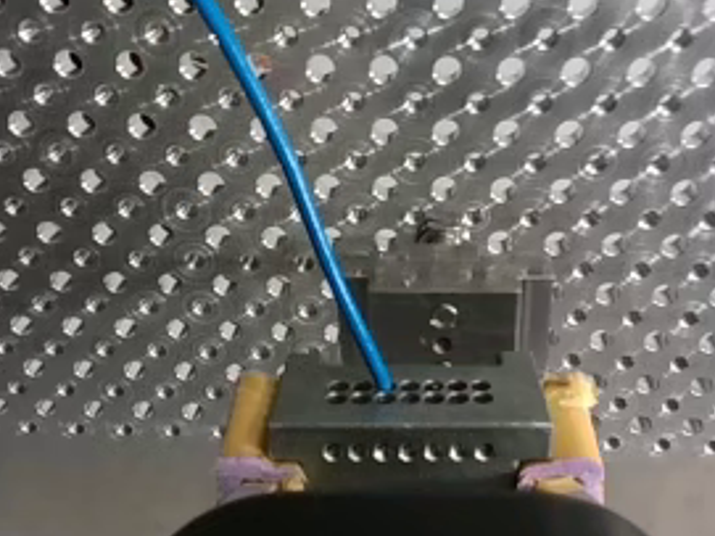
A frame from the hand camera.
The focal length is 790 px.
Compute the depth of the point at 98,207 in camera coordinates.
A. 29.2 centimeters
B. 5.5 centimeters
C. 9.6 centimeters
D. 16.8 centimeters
A
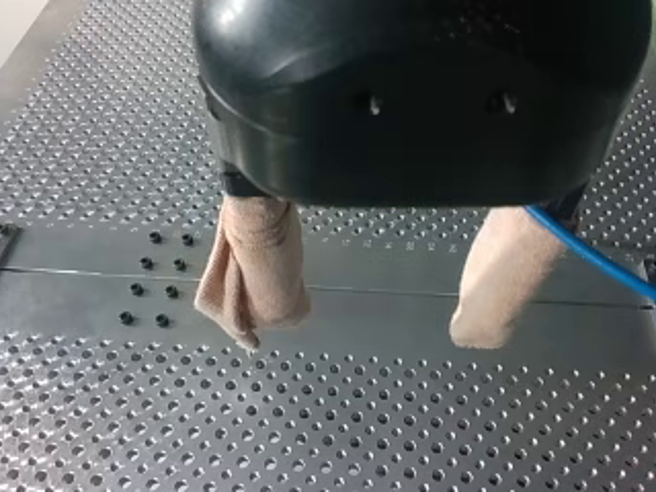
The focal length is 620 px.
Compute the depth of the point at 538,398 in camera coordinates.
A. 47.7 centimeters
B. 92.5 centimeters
A
